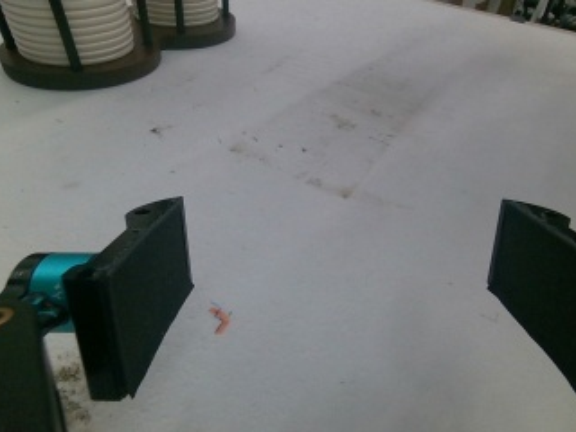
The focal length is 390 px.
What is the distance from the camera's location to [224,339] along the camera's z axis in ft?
0.447

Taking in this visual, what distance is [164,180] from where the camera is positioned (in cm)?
20.0

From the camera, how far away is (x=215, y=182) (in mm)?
202

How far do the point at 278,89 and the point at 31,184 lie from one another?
17.1 centimetres

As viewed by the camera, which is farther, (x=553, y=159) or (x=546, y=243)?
(x=553, y=159)

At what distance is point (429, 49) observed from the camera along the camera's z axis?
1.276ft

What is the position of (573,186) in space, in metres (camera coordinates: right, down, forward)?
(0.169, -0.018, 0.223)

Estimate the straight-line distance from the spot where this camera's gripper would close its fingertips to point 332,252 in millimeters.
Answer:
58

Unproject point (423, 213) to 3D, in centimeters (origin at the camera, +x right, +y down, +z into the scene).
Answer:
(6.9, -0.1, 19.5)

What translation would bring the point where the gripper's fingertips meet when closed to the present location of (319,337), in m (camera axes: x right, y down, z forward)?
(-0.003, 0.036, 0.026)

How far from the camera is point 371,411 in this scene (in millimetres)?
120

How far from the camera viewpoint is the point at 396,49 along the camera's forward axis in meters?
0.381

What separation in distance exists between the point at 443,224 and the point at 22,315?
0.571 ft

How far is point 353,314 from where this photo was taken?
14.7 centimetres

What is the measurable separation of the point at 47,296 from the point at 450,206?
18.2cm

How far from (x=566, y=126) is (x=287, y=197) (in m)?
0.232

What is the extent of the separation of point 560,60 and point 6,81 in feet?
1.648

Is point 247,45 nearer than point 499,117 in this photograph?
No

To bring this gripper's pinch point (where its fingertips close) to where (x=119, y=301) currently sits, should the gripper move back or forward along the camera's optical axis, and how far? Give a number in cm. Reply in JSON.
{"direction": "back", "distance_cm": 4.3}

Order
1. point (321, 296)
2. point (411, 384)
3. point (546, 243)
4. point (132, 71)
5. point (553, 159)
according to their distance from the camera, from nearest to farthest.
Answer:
point (546, 243) < point (411, 384) < point (321, 296) < point (553, 159) < point (132, 71)

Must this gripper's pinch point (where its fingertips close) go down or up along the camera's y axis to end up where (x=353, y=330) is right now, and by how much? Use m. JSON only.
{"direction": "down", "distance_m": 0.034}

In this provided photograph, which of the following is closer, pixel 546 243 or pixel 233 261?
pixel 546 243

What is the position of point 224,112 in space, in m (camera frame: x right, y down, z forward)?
(-0.042, -0.068, 0.258)

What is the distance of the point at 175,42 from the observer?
33.1 centimetres

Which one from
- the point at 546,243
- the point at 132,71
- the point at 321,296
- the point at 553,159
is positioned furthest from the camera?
the point at 132,71

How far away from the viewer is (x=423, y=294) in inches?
6.14

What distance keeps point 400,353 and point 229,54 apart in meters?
0.287
